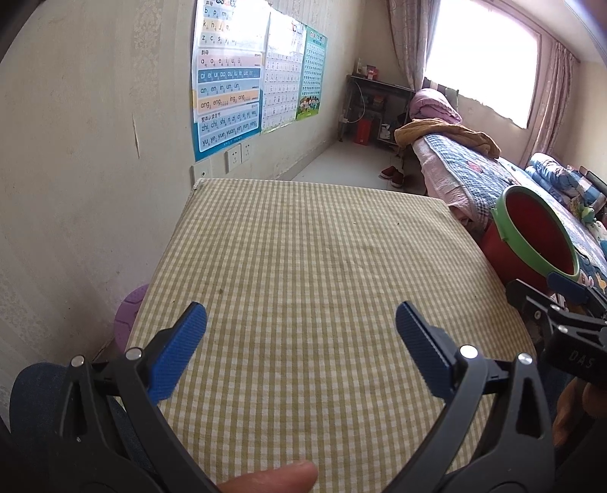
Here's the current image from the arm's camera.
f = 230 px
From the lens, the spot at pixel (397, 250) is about 33.9 cm away.
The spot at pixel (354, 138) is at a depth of 237.7 cm.
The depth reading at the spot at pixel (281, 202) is 40.6 cm.
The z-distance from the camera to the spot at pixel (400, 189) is 153.6 cm.
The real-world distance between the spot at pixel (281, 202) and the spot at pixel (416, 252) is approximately 24.3 cm.
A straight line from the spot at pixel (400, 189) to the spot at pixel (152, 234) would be 152.5 cm long.
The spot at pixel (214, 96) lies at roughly 60.3 cm from the camera.
